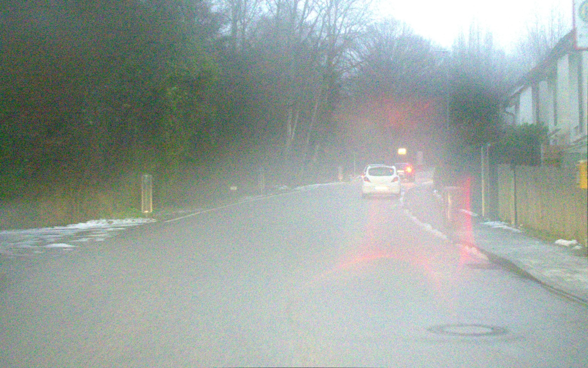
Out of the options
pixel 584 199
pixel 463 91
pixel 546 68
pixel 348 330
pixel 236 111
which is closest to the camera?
pixel 348 330

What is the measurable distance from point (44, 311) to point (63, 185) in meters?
16.5

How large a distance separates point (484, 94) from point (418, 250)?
1535 inches

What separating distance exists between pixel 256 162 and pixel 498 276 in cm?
4735

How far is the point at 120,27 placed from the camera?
26848mm

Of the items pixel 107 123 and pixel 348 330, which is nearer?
pixel 348 330

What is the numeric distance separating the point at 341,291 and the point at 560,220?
25.9ft

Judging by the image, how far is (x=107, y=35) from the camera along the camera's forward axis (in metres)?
26.5

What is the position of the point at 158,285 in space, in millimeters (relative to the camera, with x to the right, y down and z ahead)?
(-1659, 1306, 13070)

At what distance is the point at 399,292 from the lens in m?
12.6

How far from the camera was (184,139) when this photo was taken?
36.5m

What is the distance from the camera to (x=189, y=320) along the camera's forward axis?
397 inches

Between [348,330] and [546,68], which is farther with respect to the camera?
[546,68]

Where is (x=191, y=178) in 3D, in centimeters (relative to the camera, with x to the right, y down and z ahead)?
(-417, -8, 4371)

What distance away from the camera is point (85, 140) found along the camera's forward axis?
2686 cm

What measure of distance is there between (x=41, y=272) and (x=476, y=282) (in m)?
6.00

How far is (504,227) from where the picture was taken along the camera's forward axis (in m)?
22.9

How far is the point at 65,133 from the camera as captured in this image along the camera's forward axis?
26.6 m

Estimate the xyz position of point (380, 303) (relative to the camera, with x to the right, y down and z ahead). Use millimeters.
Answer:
(987, 1358, 11695)

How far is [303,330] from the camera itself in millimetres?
9638

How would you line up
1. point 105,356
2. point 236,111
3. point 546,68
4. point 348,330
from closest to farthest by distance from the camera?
point 105,356 → point 348,330 → point 546,68 → point 236,111

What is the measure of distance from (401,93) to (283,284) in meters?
64.9

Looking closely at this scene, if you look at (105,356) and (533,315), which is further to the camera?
(533,315)
